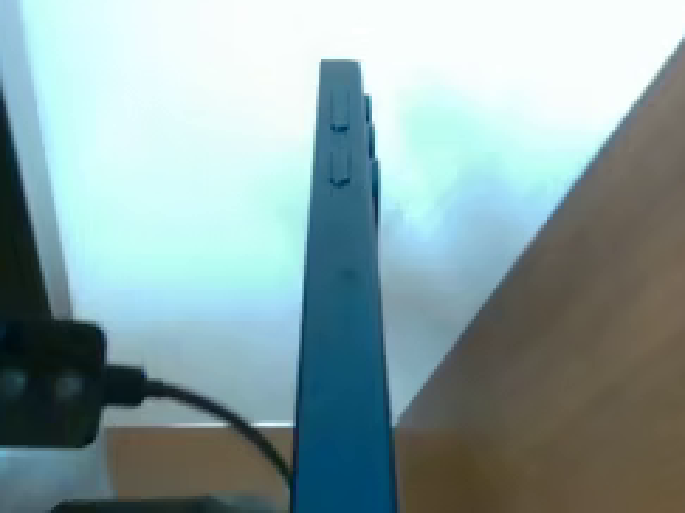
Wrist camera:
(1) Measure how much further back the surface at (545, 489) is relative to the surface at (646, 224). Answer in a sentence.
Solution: I'd say 12 centimetres.
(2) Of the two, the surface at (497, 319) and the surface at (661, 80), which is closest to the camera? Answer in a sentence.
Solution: The surface at (661, 80) is nearer.
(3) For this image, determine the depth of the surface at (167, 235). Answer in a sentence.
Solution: Its depth is about 70 centimetres.
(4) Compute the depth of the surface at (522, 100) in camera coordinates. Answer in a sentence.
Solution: It's 58 centimetres away.
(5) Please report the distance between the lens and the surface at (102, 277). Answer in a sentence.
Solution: Its depth is about 76 centimetres.
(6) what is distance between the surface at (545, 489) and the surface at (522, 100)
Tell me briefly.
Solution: Close to 30 centimetres.
